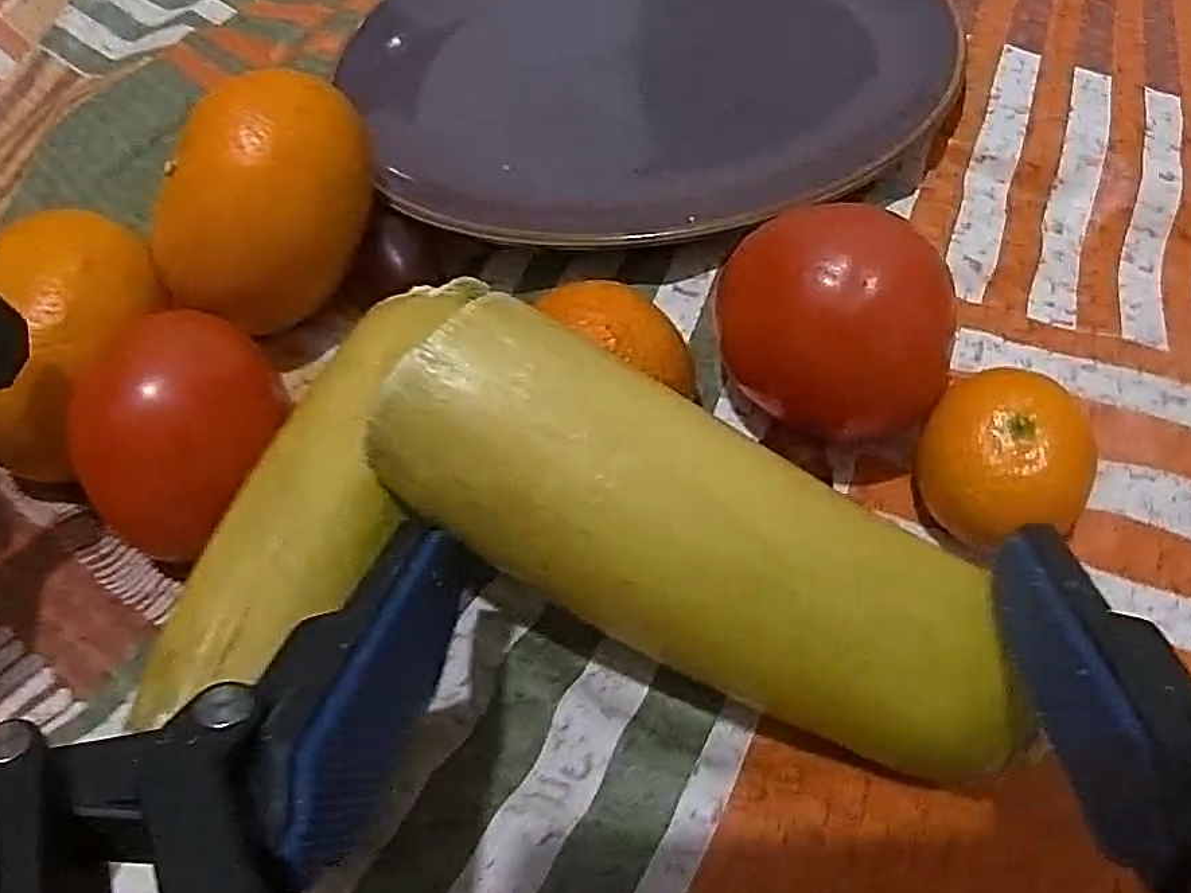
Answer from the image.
**Give your best guess for how wide the tomato at (831, 301) is. Measure in m. Tell me briefly.**
About 0.044 metres.

**Which one is less deep in the scene, the plate or the tomato at (831, 301)? Tell me briefly.**
The tomato is nearer.

**How far do you reckon the plate at (645, 65) is from the tomato at (831, 301) in m? Tell me briefly.**
roughly 0.132 metres

